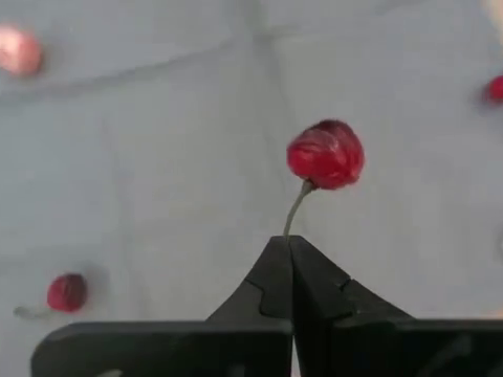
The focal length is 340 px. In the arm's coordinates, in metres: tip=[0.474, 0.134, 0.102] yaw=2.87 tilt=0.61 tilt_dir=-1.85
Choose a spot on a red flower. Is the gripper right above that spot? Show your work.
Red flower: at (325, 154)
Where the gripper would land: (268, 263)
Gap right in the picture ≈ 0.010 m
Gap up in the picture ≈ 0.027 m
Picture right, in the arm's axes = (cos(yaw), sin(yaw)) = (cos(2.87), sin(2.87)) = (-0.963, 0.268)
Picture up, in the arm's axes = (-sin(yaw), cos(yaw)) = (-0.268, -0.963)
Move = gap right × picture right + gap up × picture up = 0.010 × (-0.963, 0.268) + 0.027 × (-0.268, -0.963) = (-0.017, -0.023) m
Goal = tip + move = (0.474, 0.134) + (-0.017, -0.023) = (0.457, 0.111) m
Distance to move = √((-0.017)² + (-0.023)²) = 0.029 m
Lined up (within 0.02 m)? 0.029 ≥ 0.02, so no
